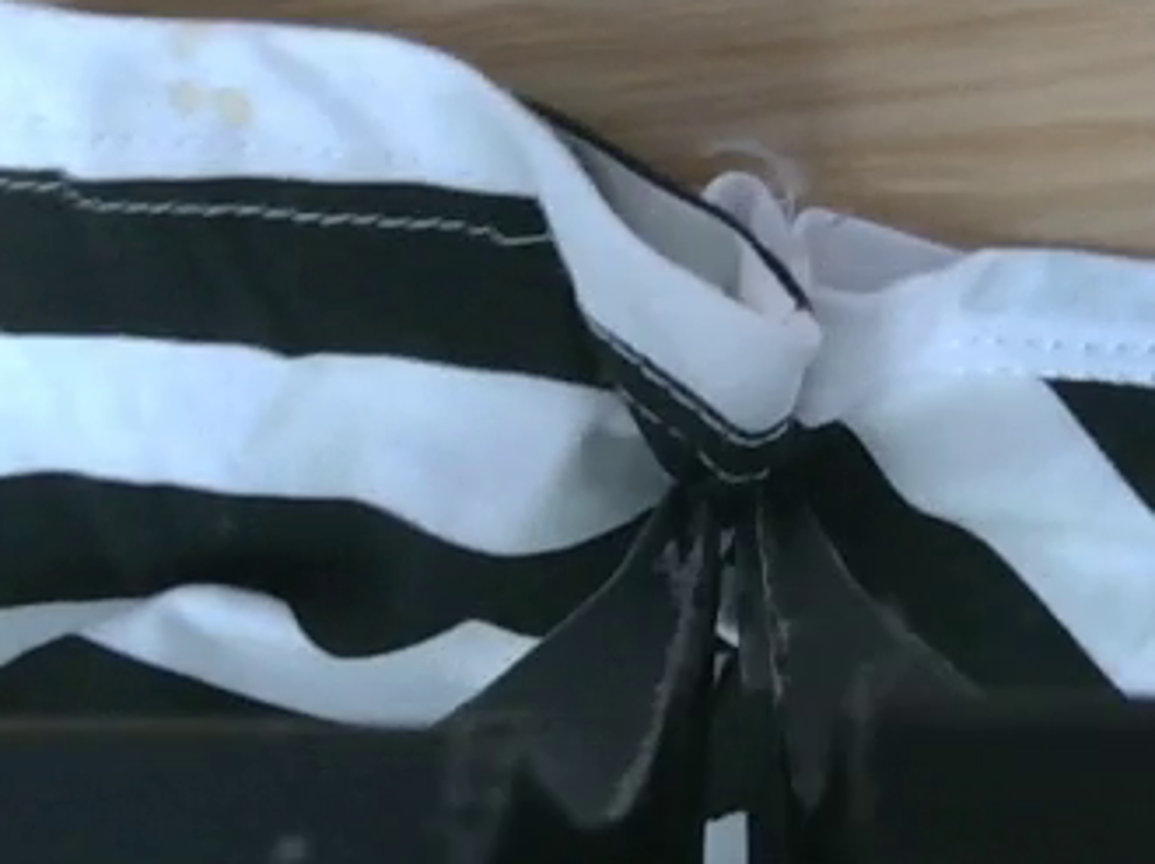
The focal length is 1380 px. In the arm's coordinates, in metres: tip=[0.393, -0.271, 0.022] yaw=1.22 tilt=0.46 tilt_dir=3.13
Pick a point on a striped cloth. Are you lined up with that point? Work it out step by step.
Striped cloth: pixel (316, 362)
Spot straight below the gripper: (735, 501)
Error right in the picture ≈ -0.046 m
Error up in the picture ≈ 0.013 m
Picture right, in the arm's axes = (cos(yaw), sin(yaw)) = (cos(1.22), sin(1.22)) = (0.344, 0.939)
Picture up, in the arm's axes = (-sin(yaw), cos(yaw)) = (-0.939, 0.344)
Move = error right * picture right + error up * picture up = -0.046 * (0.344, 0.939) + 0.013 * (-0.939, 0.344) = (-0.028, -0.039) m
New position = tip + move = (0.393, -0.271) + (-0.028, -0.039) = (0.365, -0.310) m
Distance to move = sqrt((-0.028)^2 + (-0.039)^2) = 0.048 m
Lined up (within 0.02 m)? 0.048 >= 0.02, so no
